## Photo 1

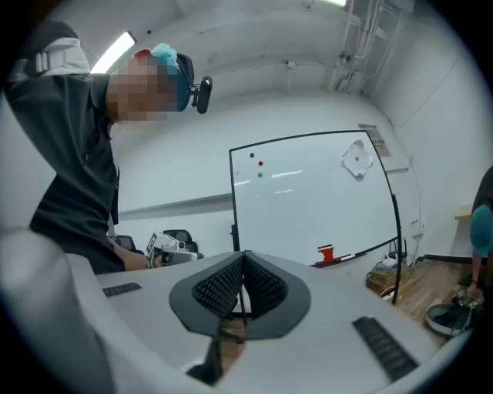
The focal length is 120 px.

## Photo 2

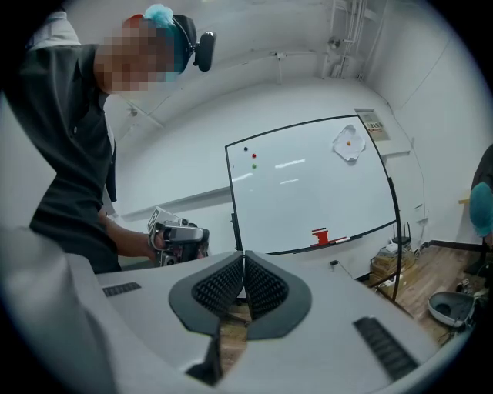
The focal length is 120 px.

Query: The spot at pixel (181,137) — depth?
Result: 1661 millimeters
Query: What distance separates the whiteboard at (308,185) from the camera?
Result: 714 millimeters
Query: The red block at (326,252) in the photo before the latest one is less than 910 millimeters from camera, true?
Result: yes
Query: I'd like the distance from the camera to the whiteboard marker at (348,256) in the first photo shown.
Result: 532 millimeters
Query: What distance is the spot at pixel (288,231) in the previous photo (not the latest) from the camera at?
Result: 667 millimeters
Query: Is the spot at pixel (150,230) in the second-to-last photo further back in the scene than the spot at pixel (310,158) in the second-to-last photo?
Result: yes
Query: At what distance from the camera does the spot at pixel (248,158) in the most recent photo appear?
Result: 866 millimeters
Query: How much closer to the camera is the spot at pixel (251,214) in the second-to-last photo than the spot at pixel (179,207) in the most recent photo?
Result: 784 millimeters
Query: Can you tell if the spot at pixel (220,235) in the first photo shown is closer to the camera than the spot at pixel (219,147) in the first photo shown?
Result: yes
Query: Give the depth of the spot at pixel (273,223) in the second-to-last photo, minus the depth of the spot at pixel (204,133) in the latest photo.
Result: -841 millimeters
